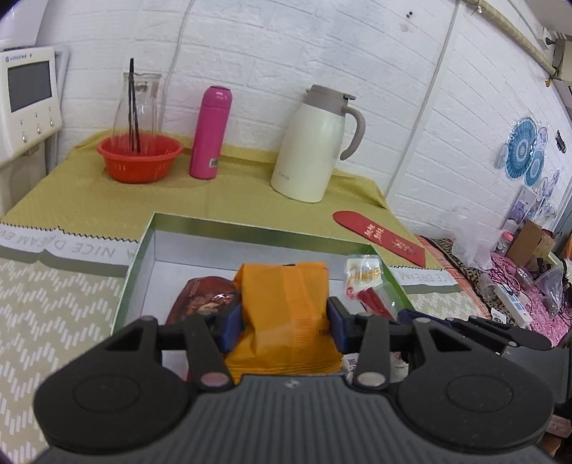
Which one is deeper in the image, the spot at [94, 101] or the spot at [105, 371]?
the spot at [94, 101]
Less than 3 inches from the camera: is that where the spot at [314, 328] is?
nope
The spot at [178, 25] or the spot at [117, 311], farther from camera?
the spot at [178, 25]
